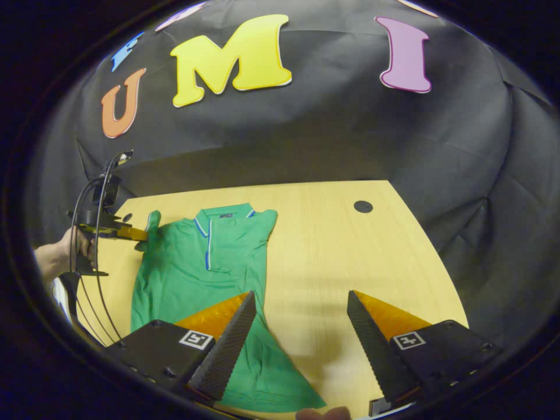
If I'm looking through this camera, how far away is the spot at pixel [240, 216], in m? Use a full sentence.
The distance between the lens and the spot at pixel [240, 216] is 0.491 metres.
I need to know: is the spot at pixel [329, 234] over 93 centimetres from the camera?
No.
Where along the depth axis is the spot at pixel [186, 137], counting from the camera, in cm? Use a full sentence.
The spot at pixel [186, 137] lies at roughly 46.8 centimetres from the camera.
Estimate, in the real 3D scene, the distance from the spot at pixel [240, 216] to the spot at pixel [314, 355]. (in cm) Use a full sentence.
The Euclidean distance from the spot at pixel [240, 216] to the spot at pixel [314, 355] measures 40.2 centimetres.
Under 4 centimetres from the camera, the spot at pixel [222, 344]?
No.
